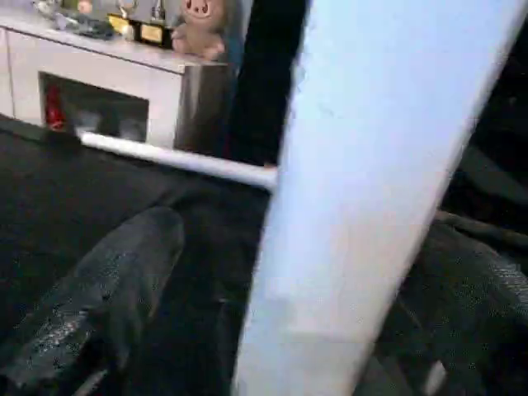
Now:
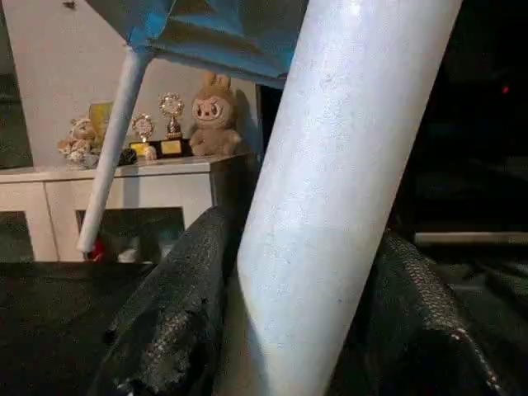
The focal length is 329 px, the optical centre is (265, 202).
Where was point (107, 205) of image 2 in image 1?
[73, 76]
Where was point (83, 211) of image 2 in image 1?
[47, 75]
